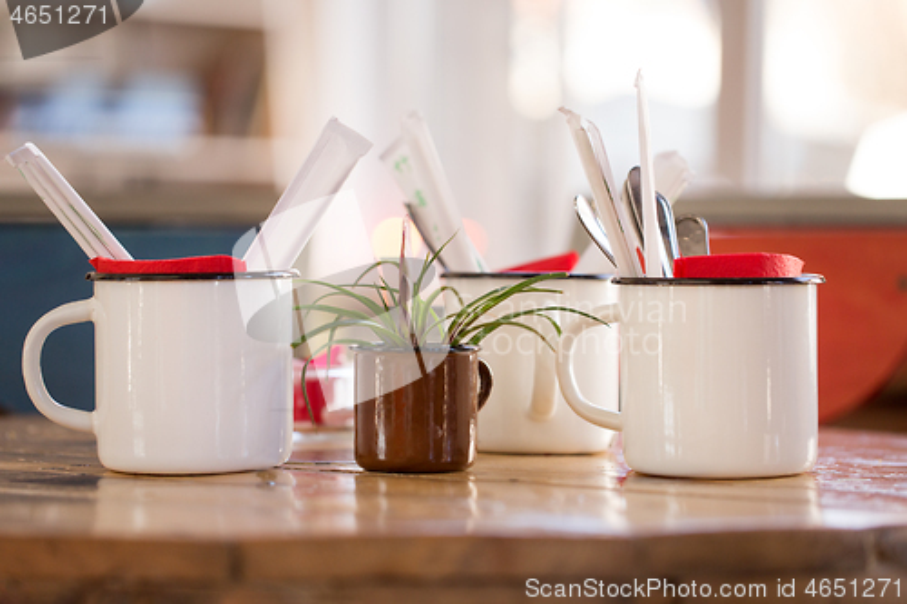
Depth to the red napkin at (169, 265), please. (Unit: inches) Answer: 24.1 in
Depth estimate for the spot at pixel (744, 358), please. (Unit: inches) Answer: 23.7 in
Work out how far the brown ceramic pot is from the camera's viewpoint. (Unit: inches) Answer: 24.1 in
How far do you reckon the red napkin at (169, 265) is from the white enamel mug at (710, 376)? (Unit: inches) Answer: 9.4 in
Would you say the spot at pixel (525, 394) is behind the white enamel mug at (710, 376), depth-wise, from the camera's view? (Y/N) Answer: Y
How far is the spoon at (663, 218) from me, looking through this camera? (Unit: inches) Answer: 25.1 in
